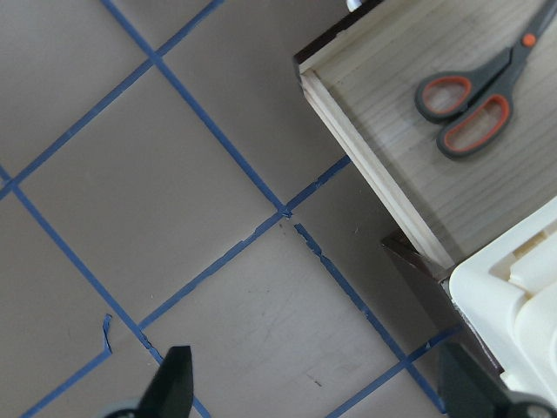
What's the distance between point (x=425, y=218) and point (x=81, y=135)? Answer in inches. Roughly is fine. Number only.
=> 16
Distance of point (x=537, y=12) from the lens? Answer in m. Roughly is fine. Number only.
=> 0.35
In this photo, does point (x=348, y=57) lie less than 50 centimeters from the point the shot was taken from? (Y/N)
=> Y.
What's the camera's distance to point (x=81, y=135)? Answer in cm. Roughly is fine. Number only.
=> 50
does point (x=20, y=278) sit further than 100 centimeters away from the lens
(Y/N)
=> N.
